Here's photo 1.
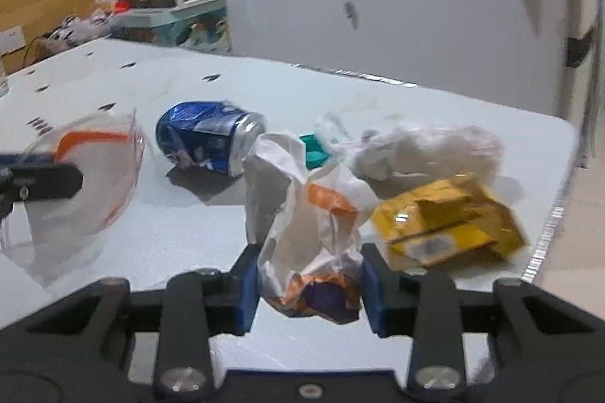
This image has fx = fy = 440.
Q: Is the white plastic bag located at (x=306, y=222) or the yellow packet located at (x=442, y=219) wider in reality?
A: yellow packet
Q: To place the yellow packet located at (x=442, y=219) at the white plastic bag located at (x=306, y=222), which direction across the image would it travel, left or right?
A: left
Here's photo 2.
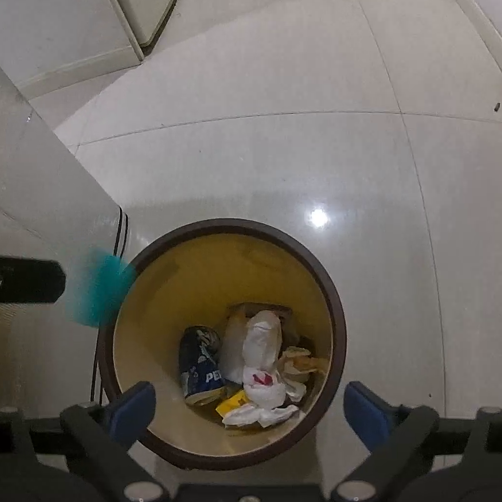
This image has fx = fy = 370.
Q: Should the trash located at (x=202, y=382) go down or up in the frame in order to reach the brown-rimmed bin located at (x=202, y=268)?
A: up
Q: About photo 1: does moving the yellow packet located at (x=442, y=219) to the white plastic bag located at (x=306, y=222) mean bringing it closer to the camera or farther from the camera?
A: closer
